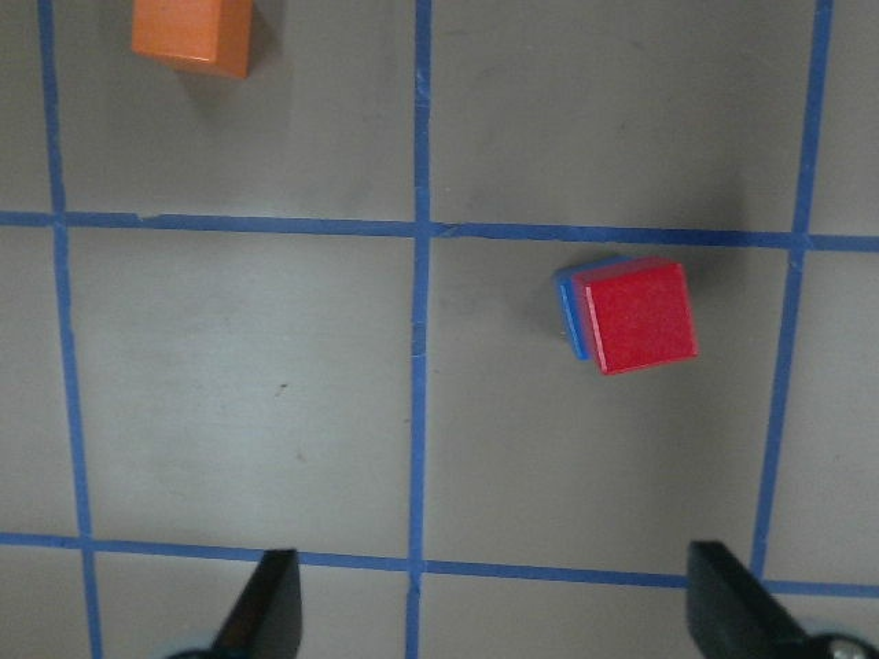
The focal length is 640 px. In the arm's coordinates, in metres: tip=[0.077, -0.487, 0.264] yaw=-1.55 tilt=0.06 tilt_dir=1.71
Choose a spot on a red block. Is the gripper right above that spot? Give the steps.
Red block: pixel (633, 302)
Going straight down, the gripper lands at: (486, 367)
Offset right in the picture ≈ 0.074 m
Offset up in the picture ≈ 0.049 m
Picture right, in the arm's axes = (cos(yaw), sin(yaw)) = (cos(-1.55), sin(-1.55)) = (0.021, -1.000)
Picture up, in the arm's axes = (-sin(yaw), cos(yaw)) = (1.000, 0.021)
Move = offset right × picture right + offset up × picture up = 0.074 × (0.021, -1.000) + 0.049 × (1.000, 0.021) = (0.051, -0.073) m
New position = tip + move = (0.077, -0.487) + (0.051, -0.073) = (0.128, -0.560) m
Length of the move = √(0.051² + (-0.073)²) = 0.089 m
Lined up (within 0.02 m)? 0.089 ≥ 0.02, so no
